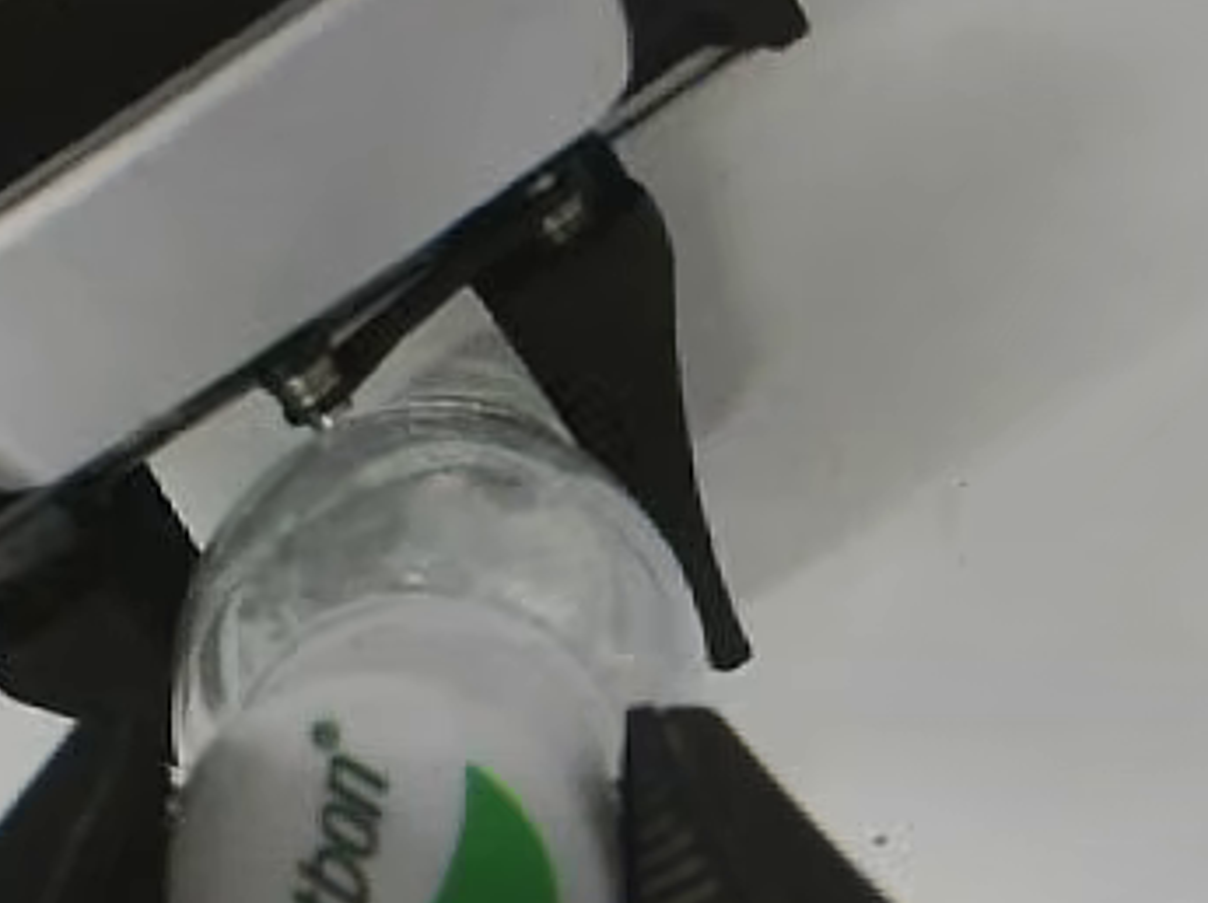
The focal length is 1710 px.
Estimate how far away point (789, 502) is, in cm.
28.7
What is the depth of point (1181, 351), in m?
0.278
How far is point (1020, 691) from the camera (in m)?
0.287
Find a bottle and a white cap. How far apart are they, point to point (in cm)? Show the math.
Bottle: at (435, 610), depth ≈ 12.0 cm
White cap: at (397, 855), depth ≈ 10.7 cm
Offset across the image ≈ 1.5 cm
Depth offset = 12.0 - 10.7 = 1.3 cm
Total distance = √(offset across the image² + depth offset²) = √(1.5² + 1.3²) = 2.0 cm
